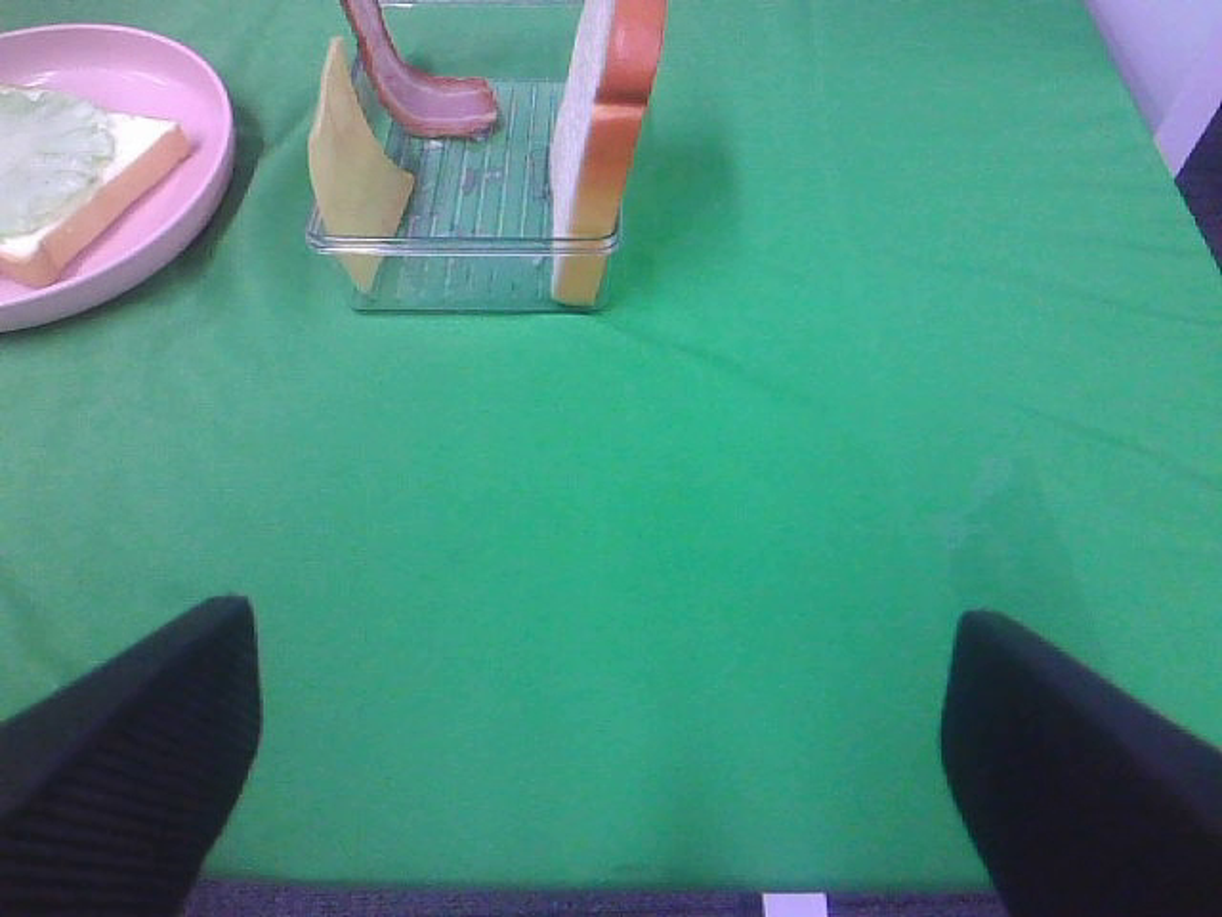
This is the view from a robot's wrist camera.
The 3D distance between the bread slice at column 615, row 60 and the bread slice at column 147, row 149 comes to 26 centimetres.
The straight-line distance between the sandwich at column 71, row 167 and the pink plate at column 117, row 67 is 10 centimetres.
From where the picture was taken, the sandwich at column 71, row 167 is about 45 centimetres away.
